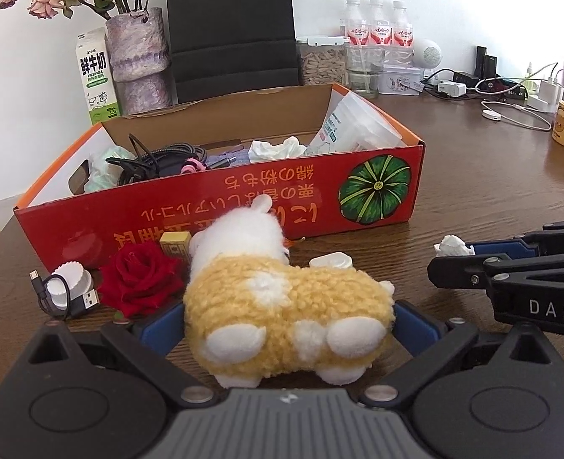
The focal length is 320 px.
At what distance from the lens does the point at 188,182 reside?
196 mm

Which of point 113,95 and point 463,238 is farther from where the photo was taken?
point 113,95

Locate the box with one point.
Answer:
(225, 204)

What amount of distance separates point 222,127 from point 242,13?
1.016 ft

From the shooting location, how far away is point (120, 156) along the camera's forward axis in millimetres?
281

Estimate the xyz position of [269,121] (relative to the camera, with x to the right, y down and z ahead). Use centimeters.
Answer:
(-1.8, -14.5, 40.7)

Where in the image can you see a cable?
(56, 296)

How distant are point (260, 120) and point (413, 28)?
0.58m

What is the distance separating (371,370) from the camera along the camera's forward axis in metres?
0.15

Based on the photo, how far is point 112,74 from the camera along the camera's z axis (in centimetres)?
55.8

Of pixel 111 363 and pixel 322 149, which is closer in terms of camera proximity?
pixel 111 363

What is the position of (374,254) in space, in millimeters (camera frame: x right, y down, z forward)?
(69, 19, 228)

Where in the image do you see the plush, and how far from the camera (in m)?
[285, 306], 0.124 m

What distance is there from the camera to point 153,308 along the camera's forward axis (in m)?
0.18

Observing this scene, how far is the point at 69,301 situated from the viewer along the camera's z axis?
189mm

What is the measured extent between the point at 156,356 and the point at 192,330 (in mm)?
51

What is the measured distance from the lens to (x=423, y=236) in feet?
0.78

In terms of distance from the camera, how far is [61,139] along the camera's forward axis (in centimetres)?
69.3

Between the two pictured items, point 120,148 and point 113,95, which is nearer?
point 120,148

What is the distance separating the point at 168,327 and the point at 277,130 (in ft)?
1.15
